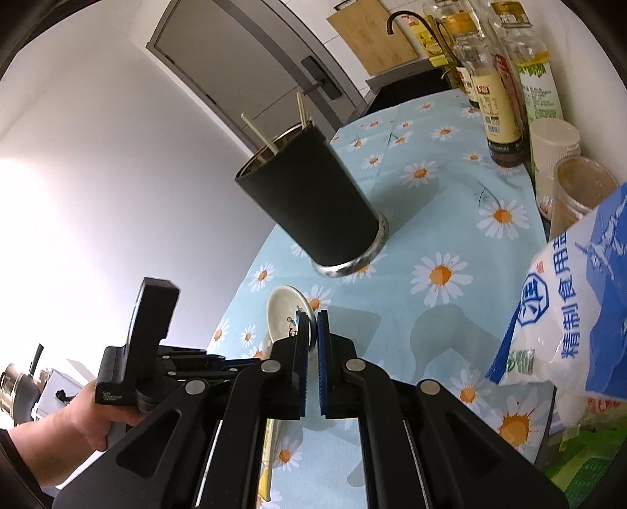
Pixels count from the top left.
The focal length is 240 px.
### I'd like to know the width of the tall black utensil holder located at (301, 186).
around 94 millimeters

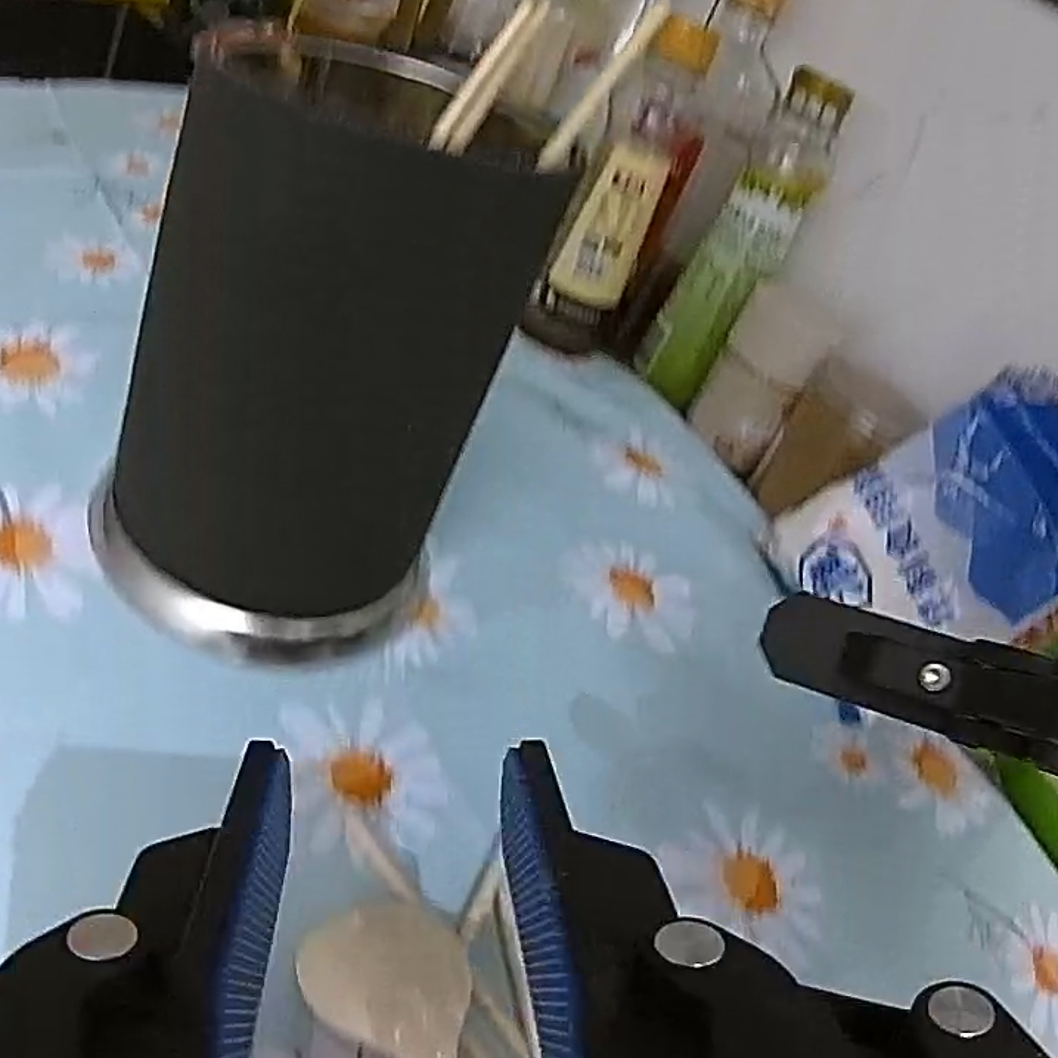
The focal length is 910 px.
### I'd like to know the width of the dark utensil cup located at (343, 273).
around 95 millimeters

